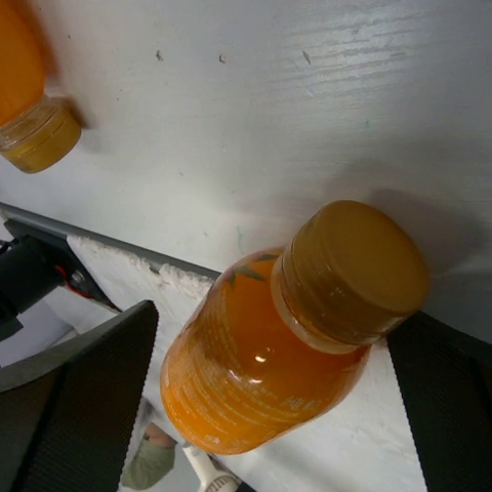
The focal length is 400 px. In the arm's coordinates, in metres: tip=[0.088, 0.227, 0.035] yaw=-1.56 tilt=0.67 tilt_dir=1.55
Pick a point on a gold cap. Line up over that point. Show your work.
Gold cap: at (356, 277)
Where the gripper would land: (270, 300)
Offset right in the image ≈ 0.030 m
Offset up in the image ≈ 0.044 m
Image right, in the arm's axes = (cos(yaw), sin(yaw)) = (cos(-1.56), sin(-1.56)) = (0.011, -1.000)
Image up, in the arm's axes = (-sin(yaw), cos(yaw)) = (1.000, 0.011)
Move = offset right * image right + offset up * image up = 0.030 * (0.011, -1.000) + 0.044 * (1.000, 0.011) = (0.044, -0.030) m
Goal = tip + move = (0.088, 0.227) + (0.044, -0.030) = (0.132, 0.197) m
Length of the move = sqrt(0.044^2 + (-0.030)^2) = 0.053 m
Already lined up (within 0.02 m)? 0.053 >= 0.02, so no
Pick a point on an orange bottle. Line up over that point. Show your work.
Orange bottle: at (272, 351)
Where the gripper would land: (270, 300)
Offset right in the image ≈ 0.018 m
Offset up in the image ≈ 0.016 m (as if seen from straight overhead; perspective puts the point's pixel below the landing spot)
Image right, in the arm's axes = (cos(yaw), sin(yaw)) = (cos(-1.56), sin(-1.56)) = (0.011, -1.000)
Image up, in the arm's axes = (-sin(yaw), cos(yaw)) = (1.000, 0.011)
Move = offset right * image right + offset up * image up = 0.018 * (0.011, -1.000) + 0.016 * (1.000, 0.011) = (0.016, -0.018) m
Goal = tip + move = (0.088, 0.227) + (0.016, -0.018) = (0.104, 0.209) m
Length of the move = sqrt(0.016^2 + (-0.018)^2) = 0.024 m
Already lined up (within 0.02 m)? 0.024 >= 0.02, so no
